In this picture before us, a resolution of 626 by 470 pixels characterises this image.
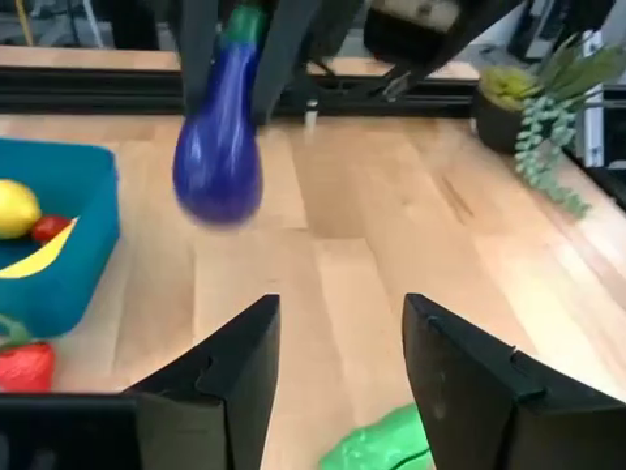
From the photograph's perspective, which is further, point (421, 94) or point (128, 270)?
point (421, 94)

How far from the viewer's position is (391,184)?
414 millimetres

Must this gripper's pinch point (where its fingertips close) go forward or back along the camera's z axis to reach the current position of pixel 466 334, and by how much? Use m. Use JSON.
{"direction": "back", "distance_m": 0.029}

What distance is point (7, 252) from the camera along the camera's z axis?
11.87 inches

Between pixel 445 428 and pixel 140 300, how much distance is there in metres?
0.251

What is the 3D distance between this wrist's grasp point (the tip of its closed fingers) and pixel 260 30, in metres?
0.090

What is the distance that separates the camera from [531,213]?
40.9 cm

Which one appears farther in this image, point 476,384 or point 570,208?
point 570,208

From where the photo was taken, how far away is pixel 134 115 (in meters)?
0.455

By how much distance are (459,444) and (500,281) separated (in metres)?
0.291

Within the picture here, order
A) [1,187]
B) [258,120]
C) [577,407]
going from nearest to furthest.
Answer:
[577,407]
[258,120]
[1,187]

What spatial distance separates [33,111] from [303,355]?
1.265 ft

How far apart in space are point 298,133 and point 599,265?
0.313m

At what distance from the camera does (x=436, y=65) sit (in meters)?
0.208

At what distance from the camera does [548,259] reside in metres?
0.363

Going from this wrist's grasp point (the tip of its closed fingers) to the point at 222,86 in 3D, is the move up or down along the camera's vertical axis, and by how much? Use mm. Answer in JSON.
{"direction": "up", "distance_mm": 64}

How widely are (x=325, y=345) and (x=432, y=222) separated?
16.5cm

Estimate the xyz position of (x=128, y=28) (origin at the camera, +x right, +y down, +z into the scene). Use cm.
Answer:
(-30.7, -34.4, 69.5)

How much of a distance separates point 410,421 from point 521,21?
354.3 cm

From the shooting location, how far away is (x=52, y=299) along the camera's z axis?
0.769ft

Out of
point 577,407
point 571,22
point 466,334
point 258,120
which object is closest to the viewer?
point 577,407

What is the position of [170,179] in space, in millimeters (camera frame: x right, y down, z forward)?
(-130, -51, 383)

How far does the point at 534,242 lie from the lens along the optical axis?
378 mm

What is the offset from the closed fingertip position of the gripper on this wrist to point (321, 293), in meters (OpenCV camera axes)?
(-0.002, 0.022, 0.199)

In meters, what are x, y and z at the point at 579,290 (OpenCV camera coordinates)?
(0.215, 0.045, 0.341)

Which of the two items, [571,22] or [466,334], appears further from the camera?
[571,22]

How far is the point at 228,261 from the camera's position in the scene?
1.052 ft
